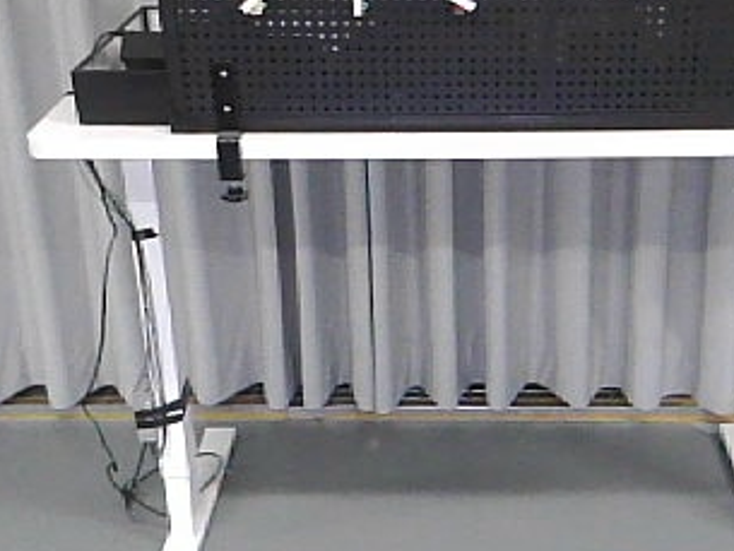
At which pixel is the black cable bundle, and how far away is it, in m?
(128, 388), 2.480 m
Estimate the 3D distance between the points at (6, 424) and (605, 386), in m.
1.274
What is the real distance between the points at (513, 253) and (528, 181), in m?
0.145
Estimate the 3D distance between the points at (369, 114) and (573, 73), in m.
0.268
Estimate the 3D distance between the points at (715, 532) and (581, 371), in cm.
46.8
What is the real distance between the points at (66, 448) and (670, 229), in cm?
127.9
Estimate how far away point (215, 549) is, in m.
2.105
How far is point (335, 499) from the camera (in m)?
2.238
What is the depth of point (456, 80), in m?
1.494
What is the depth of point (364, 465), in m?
2.293
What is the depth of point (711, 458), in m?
2.334
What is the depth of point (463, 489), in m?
2.248
